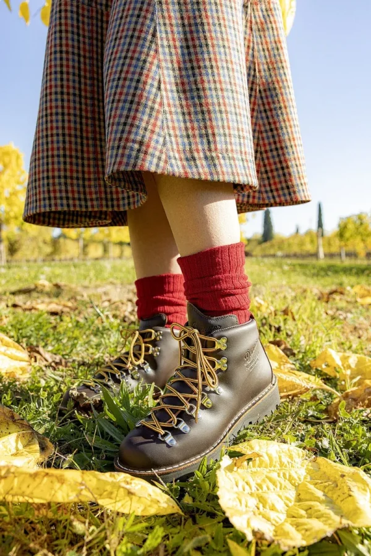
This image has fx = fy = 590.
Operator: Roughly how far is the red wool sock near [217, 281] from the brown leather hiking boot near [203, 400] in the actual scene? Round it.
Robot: ~6 inches
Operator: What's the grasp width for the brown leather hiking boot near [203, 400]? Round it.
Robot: ~4 inches
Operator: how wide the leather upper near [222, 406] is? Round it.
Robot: ~4 inches
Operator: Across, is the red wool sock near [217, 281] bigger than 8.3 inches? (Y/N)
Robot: N
